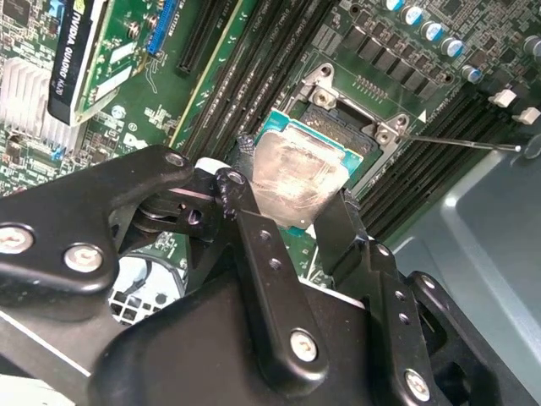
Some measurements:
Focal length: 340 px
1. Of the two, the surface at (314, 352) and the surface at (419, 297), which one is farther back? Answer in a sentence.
The surface at (419, 297) is further.
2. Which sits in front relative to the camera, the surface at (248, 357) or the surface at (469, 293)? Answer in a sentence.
The surface at (248, 357) is closer to the camera.
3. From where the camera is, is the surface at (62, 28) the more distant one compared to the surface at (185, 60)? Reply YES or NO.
NO
